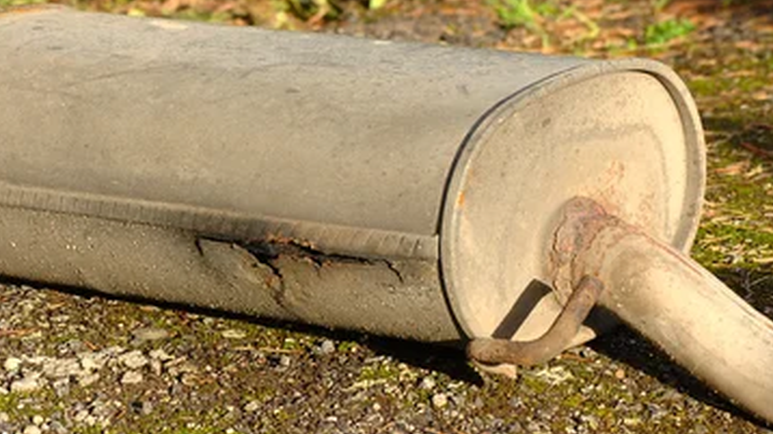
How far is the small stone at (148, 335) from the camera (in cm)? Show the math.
Endpoints: (131, 335), (170, 333)
Physical size ≈ 5.5 cm
Apparent size = sqrt((170 - 131)^2 + (335 - 333)^2) = 39 px
Focal length ≈ 1810 px
Depth = focal length * physical size / apparent size = 1810 * 5.5 / 39 = 255.3 cm
